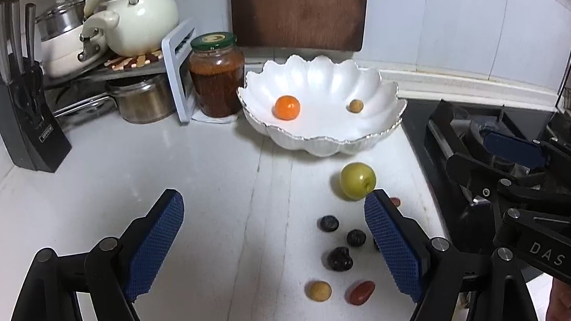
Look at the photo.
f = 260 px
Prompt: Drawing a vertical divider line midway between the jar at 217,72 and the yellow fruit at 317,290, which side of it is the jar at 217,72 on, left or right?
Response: Left

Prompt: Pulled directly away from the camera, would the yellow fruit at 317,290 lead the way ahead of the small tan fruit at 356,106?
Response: No

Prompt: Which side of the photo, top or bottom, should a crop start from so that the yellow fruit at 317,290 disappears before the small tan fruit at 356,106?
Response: Bottom

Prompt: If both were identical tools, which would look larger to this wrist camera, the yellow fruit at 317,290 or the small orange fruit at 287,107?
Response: The yellow fruit

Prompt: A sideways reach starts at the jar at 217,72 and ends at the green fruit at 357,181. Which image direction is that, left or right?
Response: Right

